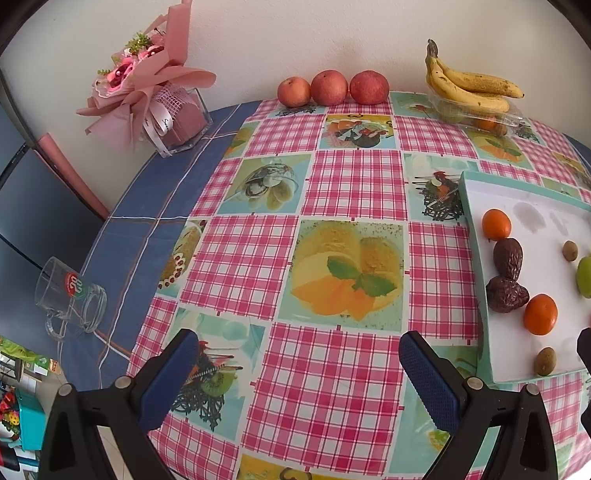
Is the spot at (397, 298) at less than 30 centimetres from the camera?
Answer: yes
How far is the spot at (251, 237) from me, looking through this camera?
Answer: 28.0 centimetres
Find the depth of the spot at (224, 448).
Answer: 14.6 centimetres
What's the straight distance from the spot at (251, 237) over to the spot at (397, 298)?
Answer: 17.4 centimetres
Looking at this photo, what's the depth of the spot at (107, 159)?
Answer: 86.8 centimetres
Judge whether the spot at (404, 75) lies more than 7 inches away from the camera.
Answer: yes
